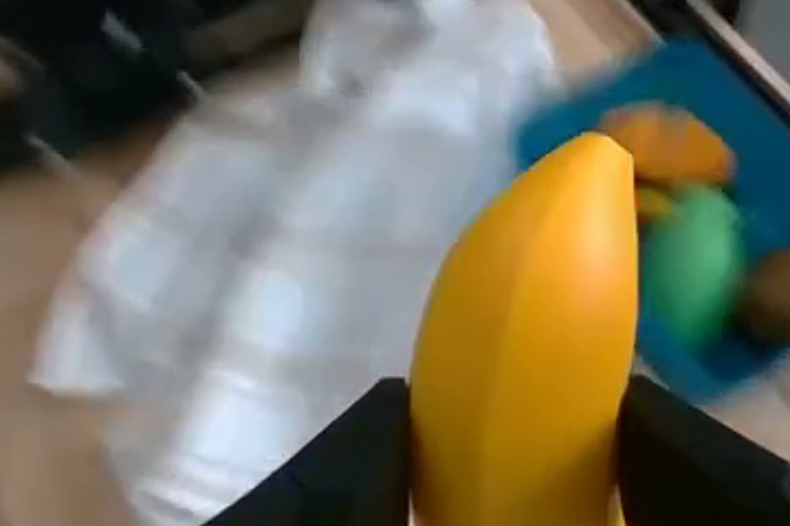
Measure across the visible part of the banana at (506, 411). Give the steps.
Actual size ~ 2.7 cm
Opposite edges: (412, 416), (616, 406)
Apparent size = sqrt((616 - 412)**2 + (416 - 406)**2) = 204 px
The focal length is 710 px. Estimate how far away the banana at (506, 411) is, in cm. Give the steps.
Depth = focal length * actual size / apparent size = 710 * 2.7 / 204 = 9.4 cm
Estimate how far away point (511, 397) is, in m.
0.086
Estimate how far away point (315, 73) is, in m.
0.475
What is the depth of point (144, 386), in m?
0.390
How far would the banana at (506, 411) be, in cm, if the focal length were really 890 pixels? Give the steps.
Depth = focal length * actual size / apparent size = 890 * 2.7 / 204 = 11.8 cm
